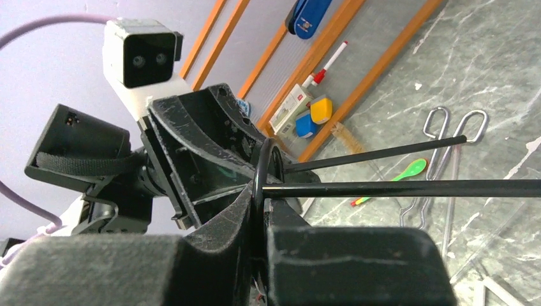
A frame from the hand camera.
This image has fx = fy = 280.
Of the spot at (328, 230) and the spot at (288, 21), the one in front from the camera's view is the spot at (328, 230).
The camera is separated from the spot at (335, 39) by 61.2cm.
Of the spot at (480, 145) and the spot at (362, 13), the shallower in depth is the spot at (480, 145).
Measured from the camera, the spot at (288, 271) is 3.1cm away.
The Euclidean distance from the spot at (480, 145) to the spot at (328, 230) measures 42.0cm.
